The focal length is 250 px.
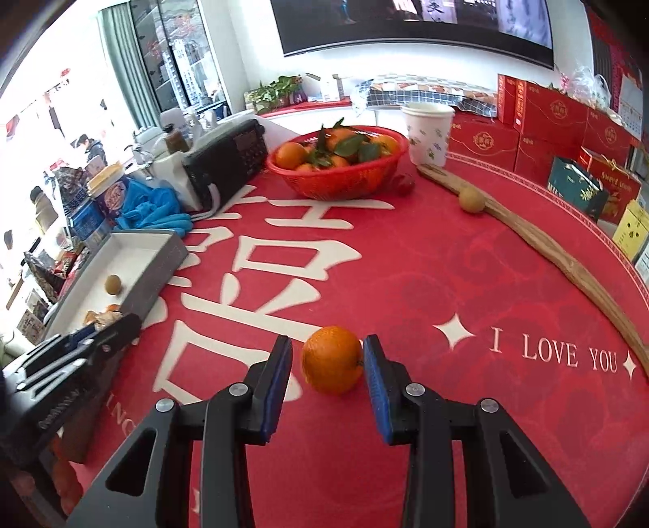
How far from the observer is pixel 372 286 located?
187 mm

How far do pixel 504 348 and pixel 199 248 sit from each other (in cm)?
31.0

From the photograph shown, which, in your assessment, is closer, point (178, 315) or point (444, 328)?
point (444, 328)

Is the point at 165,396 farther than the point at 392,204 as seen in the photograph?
No

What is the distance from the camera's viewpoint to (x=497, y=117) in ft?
3.106

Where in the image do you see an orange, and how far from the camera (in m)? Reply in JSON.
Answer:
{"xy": [332, 359], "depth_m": 0.114}

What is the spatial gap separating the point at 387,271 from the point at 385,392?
12.8cm

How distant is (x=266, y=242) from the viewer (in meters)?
0.246

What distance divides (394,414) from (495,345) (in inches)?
4.46

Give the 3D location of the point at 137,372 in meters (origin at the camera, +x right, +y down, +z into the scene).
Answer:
(-0.172, 0.086, 0.167)

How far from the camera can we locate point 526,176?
0.919m

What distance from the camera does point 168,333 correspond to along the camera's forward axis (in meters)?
0.191

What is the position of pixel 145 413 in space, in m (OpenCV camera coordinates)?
(-0.146, 0.110, 0.139)

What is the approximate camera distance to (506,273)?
6.67 inches

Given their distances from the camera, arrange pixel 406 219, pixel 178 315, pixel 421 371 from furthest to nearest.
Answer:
pixel 406 219 → pixel 178 315 → pixel 421 371

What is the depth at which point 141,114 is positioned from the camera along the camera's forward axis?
4.911ft

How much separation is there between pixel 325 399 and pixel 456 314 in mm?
105

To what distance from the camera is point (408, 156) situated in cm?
33.0
